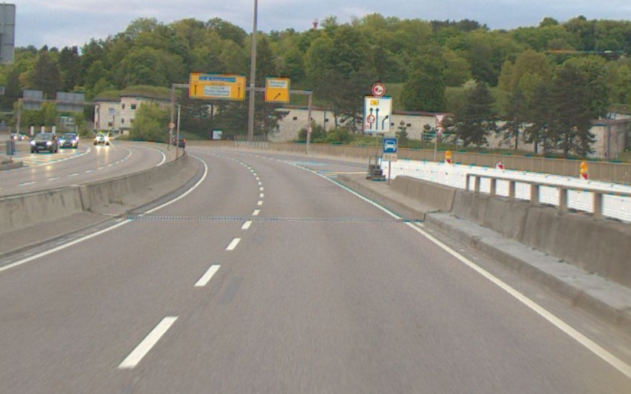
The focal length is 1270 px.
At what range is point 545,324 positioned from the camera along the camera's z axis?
1200 cm

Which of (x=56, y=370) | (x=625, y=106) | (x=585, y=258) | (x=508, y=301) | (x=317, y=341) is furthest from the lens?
(x=585, y=258)

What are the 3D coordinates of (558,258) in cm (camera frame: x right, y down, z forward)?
(340, 82, 1761)

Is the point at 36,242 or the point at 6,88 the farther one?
the point at 6,88

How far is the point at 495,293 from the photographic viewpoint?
14.8 m

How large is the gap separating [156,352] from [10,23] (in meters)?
59.8

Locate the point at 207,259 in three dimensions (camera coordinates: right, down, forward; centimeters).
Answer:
(-166, 91, 1954)

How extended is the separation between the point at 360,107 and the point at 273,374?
4953 centimetres

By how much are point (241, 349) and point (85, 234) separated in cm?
1565

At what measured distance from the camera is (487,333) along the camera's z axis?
1131 centimetres

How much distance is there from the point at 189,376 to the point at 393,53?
4993cm

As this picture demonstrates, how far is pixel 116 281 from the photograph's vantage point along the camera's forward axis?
15837 mm

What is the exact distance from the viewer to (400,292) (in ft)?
48.7

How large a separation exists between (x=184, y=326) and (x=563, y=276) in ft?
17.5

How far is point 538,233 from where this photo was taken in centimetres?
2004

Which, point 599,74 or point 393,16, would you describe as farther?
point 393,16

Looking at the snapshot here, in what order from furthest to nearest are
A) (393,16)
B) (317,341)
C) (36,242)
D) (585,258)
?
(393,16) → (36,242) → (585,258) → (317,341)

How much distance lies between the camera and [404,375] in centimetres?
921

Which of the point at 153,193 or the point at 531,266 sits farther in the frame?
the point at 153,193

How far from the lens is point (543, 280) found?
51.9 ft

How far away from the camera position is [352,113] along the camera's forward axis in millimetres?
58592

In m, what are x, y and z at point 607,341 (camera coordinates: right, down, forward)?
(2.54, 1.20, 10.95)

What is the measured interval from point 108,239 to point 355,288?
9.58 meters
